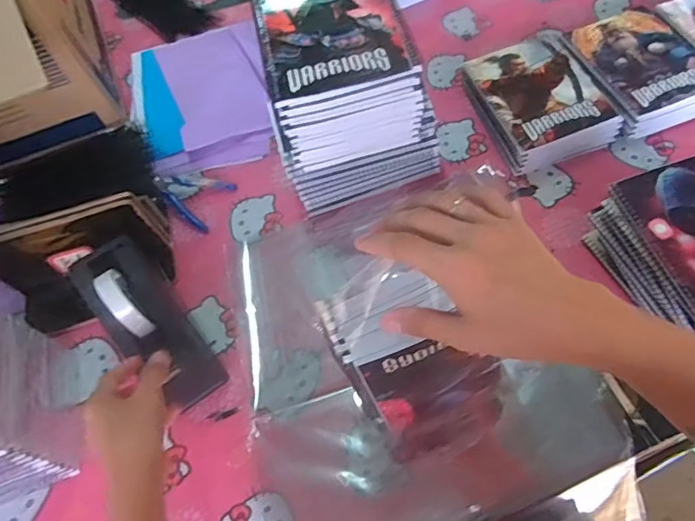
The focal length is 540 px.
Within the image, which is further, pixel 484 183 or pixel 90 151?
pixel 90 151

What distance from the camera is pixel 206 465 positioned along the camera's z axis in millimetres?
635

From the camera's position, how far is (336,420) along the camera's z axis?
0.62m

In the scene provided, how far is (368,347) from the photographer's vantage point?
1.467ft

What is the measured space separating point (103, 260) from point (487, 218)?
1.684 feet

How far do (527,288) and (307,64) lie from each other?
0.39m

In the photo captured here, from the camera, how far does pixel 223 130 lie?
2.950 feet

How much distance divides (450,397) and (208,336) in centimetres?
31.6

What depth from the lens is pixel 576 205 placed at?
69.9 cm

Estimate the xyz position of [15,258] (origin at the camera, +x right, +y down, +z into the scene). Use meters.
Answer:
(-0.415, -0.003, 0.756)

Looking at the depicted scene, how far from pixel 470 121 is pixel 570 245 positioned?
26.5 centimetres

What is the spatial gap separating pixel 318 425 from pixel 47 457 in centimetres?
28.0

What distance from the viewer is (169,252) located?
76.7 centimetres

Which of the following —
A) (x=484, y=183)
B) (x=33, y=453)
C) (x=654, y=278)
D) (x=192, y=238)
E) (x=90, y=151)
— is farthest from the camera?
(x=90, y=151)

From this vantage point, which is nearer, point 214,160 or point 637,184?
point 637,184

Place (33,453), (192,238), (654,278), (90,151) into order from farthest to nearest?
(90,151), (192,238), (33,453), (654,278)

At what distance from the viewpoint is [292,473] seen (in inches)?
23.72

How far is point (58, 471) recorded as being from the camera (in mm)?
642

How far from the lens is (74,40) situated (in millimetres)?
847

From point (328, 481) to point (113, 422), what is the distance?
22.6cm

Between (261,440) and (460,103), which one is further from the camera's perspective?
(460,103)

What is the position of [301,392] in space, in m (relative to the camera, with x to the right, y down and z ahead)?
(-0.051, 0.157, 0.658)

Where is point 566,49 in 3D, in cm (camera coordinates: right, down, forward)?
(33.5, -32.1, 78.2)
